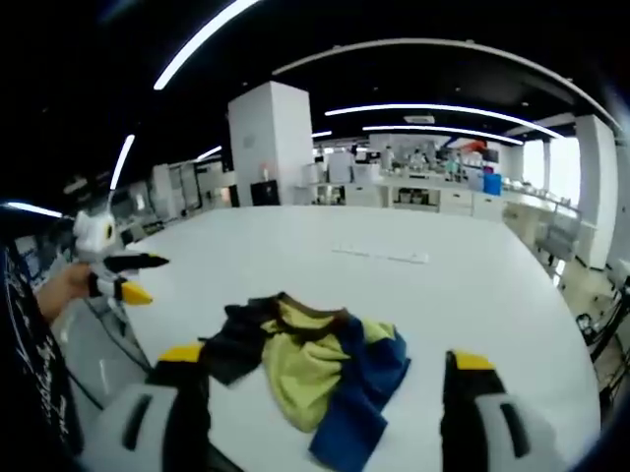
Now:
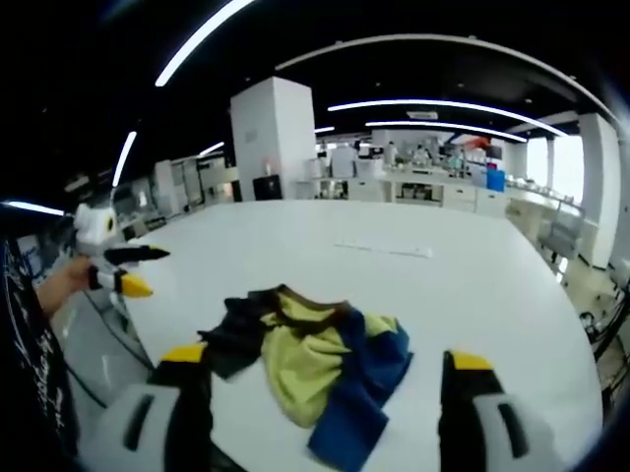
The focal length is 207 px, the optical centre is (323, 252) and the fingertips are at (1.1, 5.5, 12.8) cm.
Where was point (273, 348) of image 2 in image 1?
[273, 355]
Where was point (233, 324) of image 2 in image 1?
[233, 331]
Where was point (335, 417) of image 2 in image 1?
[335, 421]
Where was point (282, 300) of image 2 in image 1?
[281, 307]
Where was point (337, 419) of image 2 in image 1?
[337, 423]
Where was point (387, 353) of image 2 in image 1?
[385, 359]
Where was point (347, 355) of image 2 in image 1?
[347, 361]
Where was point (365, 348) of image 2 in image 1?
[364, 354]
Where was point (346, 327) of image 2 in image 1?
[345, 335]
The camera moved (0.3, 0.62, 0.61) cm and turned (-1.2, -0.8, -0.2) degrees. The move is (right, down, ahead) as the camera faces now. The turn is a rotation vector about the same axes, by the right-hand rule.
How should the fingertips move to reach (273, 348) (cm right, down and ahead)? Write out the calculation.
Same point in image 1: (273, 355)
Lens distortion: too large to triangulate
Depth by eye ≈ 27.2 cm
Right of the camera ≈ -7.4 cm
Down from the camera ≈ 13.9 cm
Offset = (right, down, depth) − fingertips = (-7.4, 13.9, 27.2) − (1.1, 5.5, 12.8) = (-8.5, 8.4, 14.4) cm
Would closing now pinch that exact spot? no
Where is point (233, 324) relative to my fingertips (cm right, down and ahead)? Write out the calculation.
Same point in image 1: (233, 331)
Lens distortion: too large to triangulate
Depth by eye ≈ 31.8 cm
Right of the camera ≈ -15.5 cm
Down from the camera ≈ 12.4 cm
Offset = (right, down, depth) − fingertips = (-15.5, 12.4, 31.8) − (1.1, 5.5, 12.8) = (-16.6, 6.9, 19.0) cm
Would closing now pinch that exact spot? no
